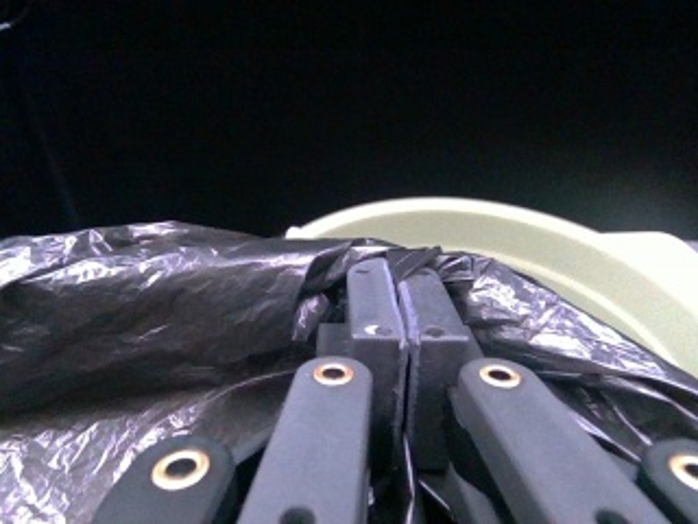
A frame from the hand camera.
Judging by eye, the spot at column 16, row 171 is 110.6 centimetres from the camera.
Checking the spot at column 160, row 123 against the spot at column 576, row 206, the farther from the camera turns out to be the spot at column 576, row 206.
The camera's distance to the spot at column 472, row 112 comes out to 111.5 centimetres.
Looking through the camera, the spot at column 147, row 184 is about 117.2 centimetres away.
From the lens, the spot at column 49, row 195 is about 117.9 centimetres away.
